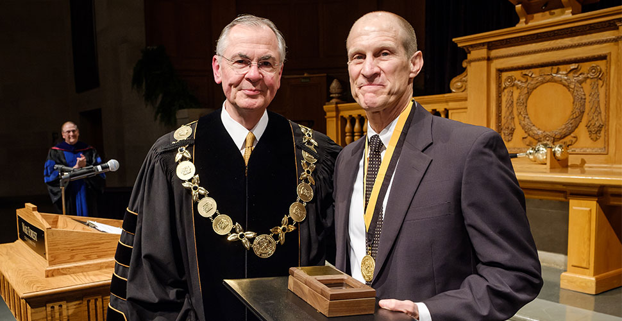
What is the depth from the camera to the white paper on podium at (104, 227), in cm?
295.5
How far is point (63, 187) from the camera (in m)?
3.83
